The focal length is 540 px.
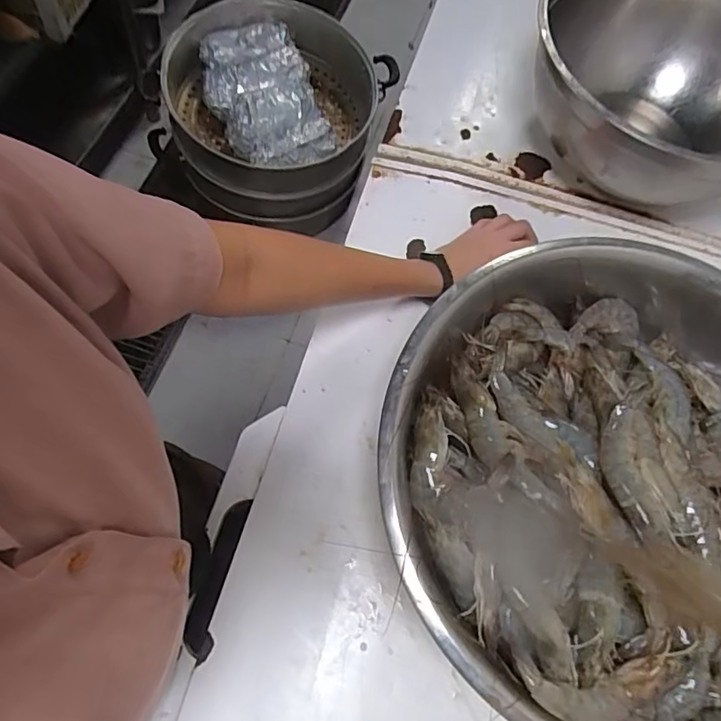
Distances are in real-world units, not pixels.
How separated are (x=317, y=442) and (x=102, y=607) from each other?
0.270 metres

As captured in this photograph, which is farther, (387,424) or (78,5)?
(78,5)

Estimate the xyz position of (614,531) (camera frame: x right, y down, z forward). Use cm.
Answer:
(17.5, 11.8, 37.0)

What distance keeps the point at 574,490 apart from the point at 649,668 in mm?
116

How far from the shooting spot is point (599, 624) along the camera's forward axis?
34.5 centimetres

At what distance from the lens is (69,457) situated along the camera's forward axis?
0.252 metres

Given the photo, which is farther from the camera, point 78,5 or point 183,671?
point 78,5

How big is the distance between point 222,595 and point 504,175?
0.558 m

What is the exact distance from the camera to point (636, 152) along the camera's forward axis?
1.730ft

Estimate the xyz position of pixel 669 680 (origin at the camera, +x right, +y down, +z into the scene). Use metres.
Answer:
(0.195, 0.203, 0.342)

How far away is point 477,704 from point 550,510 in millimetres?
182

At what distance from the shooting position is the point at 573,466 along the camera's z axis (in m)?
0.379

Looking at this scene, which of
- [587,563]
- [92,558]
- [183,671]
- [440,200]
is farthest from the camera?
[440,200]

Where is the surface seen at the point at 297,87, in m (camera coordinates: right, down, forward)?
(-0.172, -0.749, 1.479)

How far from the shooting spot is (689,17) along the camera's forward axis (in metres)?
0.676

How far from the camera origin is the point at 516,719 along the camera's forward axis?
32.0 cm

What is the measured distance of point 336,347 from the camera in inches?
21.80

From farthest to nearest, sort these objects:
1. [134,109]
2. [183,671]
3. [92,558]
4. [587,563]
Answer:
[134,109], [183,671], [587,563], [92,558]

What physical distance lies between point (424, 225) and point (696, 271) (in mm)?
282

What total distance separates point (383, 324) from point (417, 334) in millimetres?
160

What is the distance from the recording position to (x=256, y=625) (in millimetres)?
456

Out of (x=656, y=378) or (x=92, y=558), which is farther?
(x=656, y=378)

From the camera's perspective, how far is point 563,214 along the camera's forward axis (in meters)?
0.635
